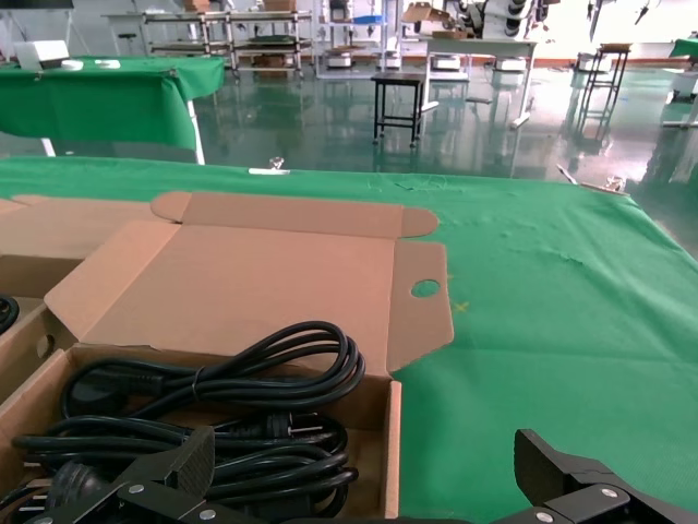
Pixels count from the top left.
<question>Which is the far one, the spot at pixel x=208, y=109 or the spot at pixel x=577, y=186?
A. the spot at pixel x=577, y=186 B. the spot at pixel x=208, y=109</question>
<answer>B</answer>
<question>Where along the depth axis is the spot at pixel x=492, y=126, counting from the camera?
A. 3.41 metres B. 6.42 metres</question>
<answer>A</answer>
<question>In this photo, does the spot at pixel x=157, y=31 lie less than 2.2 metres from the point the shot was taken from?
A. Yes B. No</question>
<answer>B</answer>
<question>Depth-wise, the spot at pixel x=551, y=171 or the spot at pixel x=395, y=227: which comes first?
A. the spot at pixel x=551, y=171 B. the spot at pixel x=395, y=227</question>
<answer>B</answer>
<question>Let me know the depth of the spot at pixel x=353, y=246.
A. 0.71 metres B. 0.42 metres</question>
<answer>B</answer>
